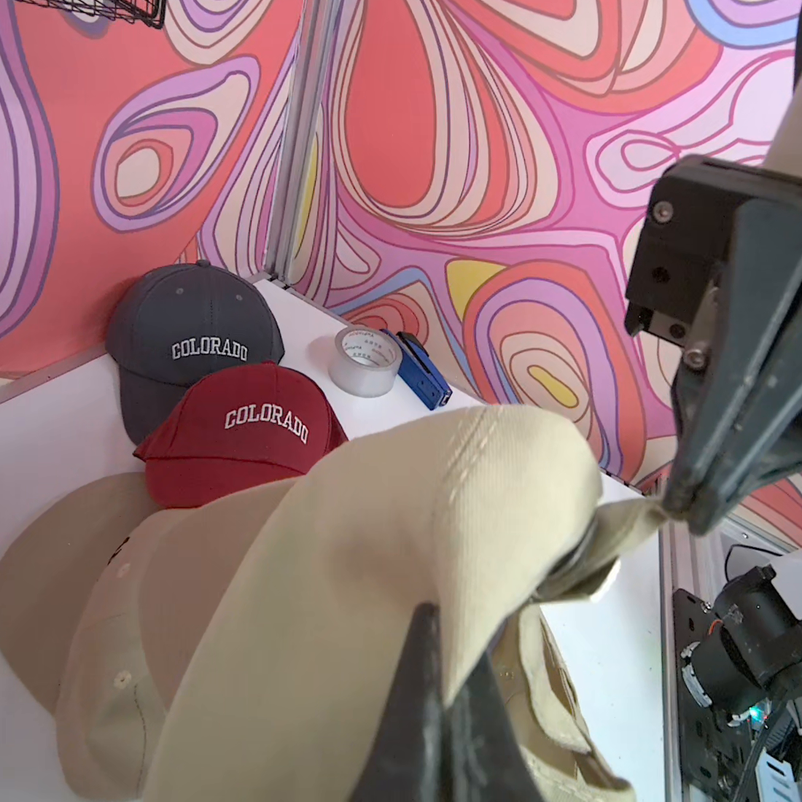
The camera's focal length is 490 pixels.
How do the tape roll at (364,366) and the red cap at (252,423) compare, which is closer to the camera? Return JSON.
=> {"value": "red cap"}
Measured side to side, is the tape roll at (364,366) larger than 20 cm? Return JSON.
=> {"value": false}
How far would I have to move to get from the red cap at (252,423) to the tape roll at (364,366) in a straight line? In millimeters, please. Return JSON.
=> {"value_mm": 224}
